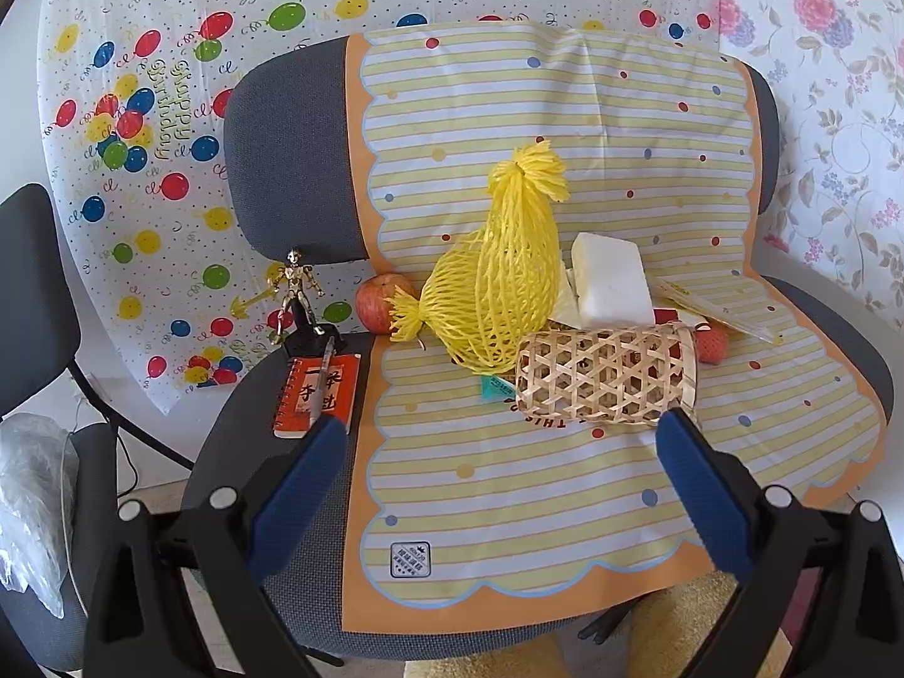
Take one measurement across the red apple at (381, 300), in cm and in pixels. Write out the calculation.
Physical size ≈ 7.4 cm
Edges: (363, 325), (400, 274)
Size in the image = √((400 − 363)² + (325 − 274)²) = 63 px
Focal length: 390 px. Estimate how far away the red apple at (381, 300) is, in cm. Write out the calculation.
Distance = focal length × physical size ÷ size in the image = 390 × 7.4 ÷ 63 = 45.8 cm
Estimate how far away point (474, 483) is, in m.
0.282
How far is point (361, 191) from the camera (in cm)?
40.3
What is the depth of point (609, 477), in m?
0.269
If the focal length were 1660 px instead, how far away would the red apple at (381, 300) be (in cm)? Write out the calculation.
Distance = focal length × physical size ÷ size in the image = 1660 × 7.4 ÷ 63 = 195.0 cm
